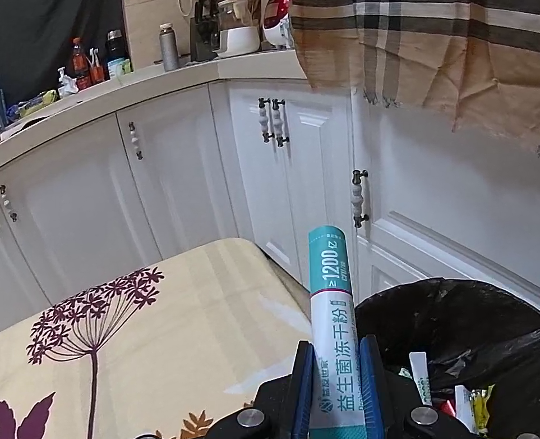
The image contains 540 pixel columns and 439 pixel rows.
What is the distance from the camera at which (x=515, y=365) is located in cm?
27.5

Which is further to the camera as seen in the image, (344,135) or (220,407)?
(344,135)

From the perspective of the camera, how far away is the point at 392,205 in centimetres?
58.0

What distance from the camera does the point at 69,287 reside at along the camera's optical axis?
998 millimetres

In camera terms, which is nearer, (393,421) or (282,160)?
(393,421)

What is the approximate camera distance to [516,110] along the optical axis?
0.884ft

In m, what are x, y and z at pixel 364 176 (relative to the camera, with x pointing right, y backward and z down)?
(0.169, -0.608, -0.080)

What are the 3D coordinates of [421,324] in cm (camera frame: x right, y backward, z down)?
(17.7, -36.2, 12.2)

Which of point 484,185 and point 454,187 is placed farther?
point 454,187

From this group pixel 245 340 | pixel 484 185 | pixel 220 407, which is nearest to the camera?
pixel 220 407

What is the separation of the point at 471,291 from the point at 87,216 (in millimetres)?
1027

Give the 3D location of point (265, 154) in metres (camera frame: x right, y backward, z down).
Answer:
(-0.016, -0.962, -0.184)

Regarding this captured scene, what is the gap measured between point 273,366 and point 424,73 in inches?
13.89

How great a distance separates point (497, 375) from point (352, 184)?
0.410 metres

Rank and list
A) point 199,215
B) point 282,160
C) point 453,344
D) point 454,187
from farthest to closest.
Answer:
1. point 199,215
2. point 282,160
3. point 454,187
4. point 453,344

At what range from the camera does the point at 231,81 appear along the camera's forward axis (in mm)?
988

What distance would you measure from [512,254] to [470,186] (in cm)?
11.3

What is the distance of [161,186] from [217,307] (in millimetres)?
867

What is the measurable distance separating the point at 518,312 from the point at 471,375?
0.302 ft

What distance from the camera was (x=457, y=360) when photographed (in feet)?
1.118

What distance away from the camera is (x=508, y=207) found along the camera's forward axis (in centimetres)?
36.7

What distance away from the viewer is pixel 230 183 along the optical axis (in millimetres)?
1185

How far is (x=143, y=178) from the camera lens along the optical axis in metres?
1.025
